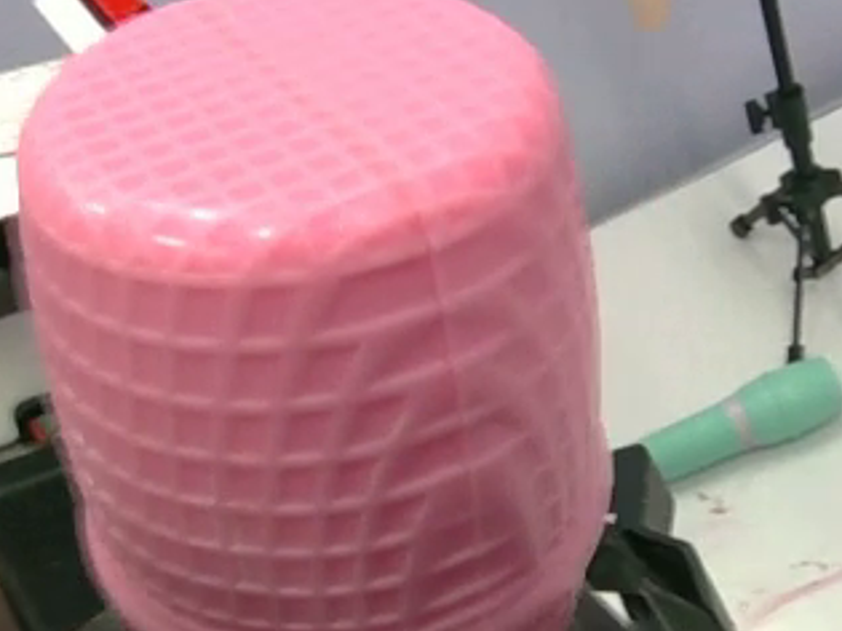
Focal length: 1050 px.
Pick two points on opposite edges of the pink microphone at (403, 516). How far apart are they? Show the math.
Real size ≈ 4.5 cm
Opposite edges: (94, 573), (607, 480)
Size in pixels = √((607 − 94)² + (573 − 480)²) = 521 px
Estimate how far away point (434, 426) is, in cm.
7.5
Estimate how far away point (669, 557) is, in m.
0.302
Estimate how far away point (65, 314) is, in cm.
7.4
